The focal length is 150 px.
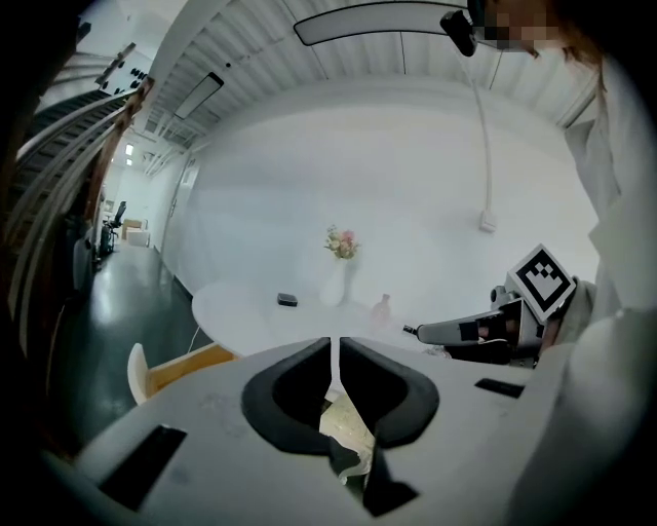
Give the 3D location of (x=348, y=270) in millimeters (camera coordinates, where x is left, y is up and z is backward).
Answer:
(-88, -44, -802)

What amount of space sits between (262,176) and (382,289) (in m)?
1.190

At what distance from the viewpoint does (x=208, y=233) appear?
1299 mm

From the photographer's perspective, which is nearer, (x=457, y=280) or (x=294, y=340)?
(x=294, y=340)

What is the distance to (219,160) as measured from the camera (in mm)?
1393

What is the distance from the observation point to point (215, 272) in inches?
47.86

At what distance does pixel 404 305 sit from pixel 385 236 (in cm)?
35.0

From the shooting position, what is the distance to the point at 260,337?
30.0cm

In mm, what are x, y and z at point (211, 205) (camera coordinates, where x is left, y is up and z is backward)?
(1240, 584, -1326)

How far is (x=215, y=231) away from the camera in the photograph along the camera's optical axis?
1.258 metres

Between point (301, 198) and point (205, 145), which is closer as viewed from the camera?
point (301, 198)

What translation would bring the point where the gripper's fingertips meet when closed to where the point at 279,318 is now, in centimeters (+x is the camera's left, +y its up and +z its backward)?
(15.2, -10.4, -29.5)

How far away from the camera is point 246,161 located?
1177mm

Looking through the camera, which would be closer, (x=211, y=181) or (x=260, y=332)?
(x=260, y=332)

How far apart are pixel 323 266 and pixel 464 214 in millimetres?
781

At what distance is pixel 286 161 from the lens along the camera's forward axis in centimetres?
100.0

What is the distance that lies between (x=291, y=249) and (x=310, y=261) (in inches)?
6.21

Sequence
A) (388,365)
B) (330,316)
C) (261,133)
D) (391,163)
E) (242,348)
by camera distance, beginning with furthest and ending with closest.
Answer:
1. (261,133)
2. (391,163)
3. (330,316)
4. (242,348)
5. (388,365)

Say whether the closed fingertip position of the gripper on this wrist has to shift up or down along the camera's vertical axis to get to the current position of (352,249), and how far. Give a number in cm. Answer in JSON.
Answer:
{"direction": "up", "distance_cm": 10.6}

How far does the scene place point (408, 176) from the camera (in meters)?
0.714

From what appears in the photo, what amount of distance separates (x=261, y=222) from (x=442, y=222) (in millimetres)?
1118

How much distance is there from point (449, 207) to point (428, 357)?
2.767ft

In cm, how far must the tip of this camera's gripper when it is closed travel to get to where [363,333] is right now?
40.1

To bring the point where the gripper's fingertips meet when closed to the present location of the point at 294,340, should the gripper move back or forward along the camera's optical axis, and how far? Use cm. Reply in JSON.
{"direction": "forward", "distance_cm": 22.0}

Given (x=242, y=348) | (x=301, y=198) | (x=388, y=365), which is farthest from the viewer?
(x=301, y=198)

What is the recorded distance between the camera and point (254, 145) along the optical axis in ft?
3.835

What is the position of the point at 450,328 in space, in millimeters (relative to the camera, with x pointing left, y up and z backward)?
(-137, -77, -146)
